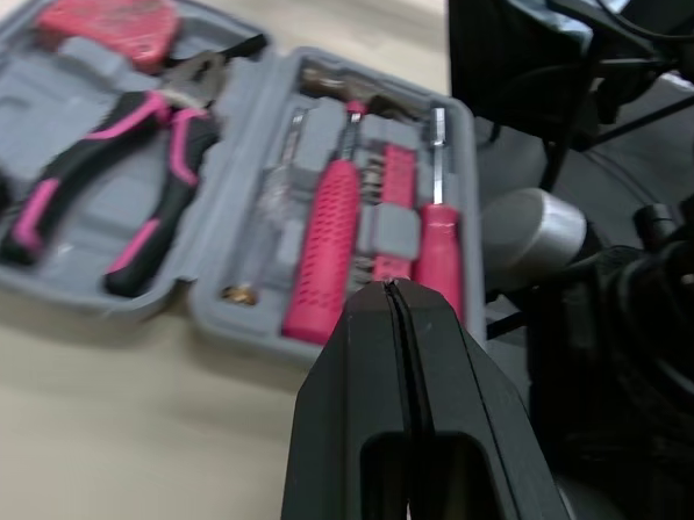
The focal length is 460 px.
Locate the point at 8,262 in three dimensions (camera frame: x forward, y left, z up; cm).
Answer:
(15.4, 11.3, -0.1)

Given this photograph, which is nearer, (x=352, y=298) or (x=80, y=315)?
(x=352, y=298)

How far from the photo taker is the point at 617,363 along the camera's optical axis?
0.831 feet

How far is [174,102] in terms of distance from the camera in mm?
214

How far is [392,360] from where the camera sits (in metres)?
0.065

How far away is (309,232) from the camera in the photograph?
199 millimetres

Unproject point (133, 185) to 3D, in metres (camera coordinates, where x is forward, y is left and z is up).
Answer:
(0.188, 0.087, 0.030)

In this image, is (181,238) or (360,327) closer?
(360,327)

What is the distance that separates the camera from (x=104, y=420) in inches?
5.76

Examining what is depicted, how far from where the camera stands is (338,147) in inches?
9.22

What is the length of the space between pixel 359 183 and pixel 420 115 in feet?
0.258

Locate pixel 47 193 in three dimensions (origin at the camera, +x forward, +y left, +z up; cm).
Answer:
(16.7, 10.9, 2.4)

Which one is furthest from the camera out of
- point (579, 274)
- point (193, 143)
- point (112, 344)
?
point (579, 274)

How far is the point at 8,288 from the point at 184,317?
0.056 m

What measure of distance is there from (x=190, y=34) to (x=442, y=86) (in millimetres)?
168

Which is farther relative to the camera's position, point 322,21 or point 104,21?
point 322,21

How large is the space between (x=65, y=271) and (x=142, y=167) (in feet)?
0.189

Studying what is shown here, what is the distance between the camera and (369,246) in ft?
0.664

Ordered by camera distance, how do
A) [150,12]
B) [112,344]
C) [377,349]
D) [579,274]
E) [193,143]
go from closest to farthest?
[377,349] → [112,344] → [193,143] → [150,12] → [579,274]

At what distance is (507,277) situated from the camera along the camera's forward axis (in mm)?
379

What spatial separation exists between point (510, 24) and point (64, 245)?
2.887 ft

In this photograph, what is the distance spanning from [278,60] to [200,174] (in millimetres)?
98

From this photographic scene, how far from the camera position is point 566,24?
0.801 m
